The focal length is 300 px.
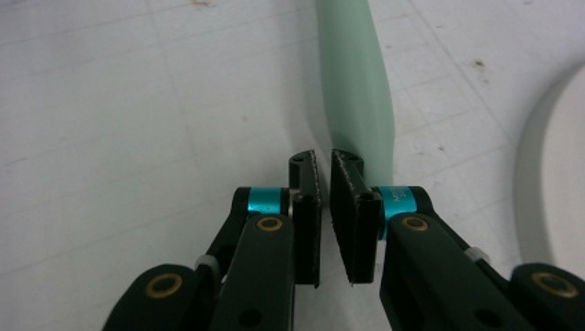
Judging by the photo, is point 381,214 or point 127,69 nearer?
point 381,214

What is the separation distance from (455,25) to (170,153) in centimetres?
15.0

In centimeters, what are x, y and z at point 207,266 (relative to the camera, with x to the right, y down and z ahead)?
(-1.7, 2.1, 6.1)

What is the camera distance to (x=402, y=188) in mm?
77

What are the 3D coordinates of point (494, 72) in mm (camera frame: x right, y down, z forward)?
(96, -44, 142)

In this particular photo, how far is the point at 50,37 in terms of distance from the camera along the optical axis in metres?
0.132

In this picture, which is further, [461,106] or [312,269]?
[461,106]

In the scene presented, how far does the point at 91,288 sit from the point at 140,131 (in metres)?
0.058

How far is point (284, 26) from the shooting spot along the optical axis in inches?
5.63

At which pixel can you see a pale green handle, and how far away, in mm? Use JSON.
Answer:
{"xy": [355, 90], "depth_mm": 108}

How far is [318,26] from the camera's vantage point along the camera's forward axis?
0.144 m

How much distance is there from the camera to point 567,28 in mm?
156

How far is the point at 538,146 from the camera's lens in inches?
4.59

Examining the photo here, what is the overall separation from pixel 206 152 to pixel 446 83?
0.365 ft

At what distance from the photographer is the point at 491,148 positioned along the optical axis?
0.126 metres

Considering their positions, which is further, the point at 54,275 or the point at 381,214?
the point at 54,275

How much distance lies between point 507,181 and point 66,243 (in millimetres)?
167

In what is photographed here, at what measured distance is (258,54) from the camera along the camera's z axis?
136 mm
